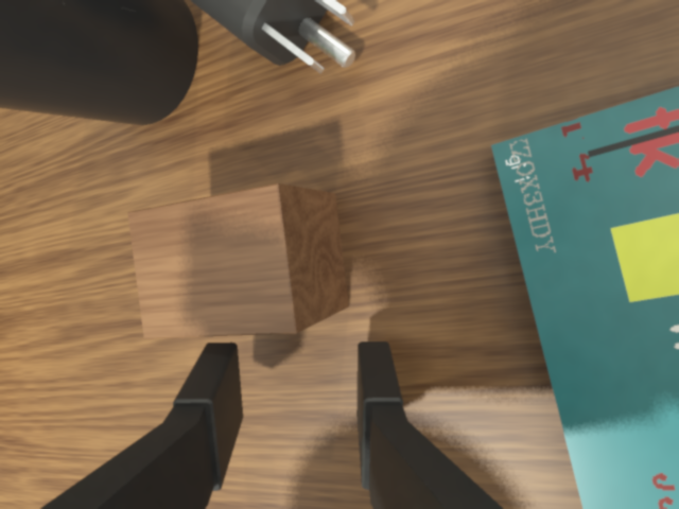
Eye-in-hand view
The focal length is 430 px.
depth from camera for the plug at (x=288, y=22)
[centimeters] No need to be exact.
11
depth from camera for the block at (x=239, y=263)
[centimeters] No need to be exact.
10
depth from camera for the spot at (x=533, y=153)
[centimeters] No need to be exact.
9
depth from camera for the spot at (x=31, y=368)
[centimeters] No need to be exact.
18
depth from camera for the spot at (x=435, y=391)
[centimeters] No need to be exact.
11
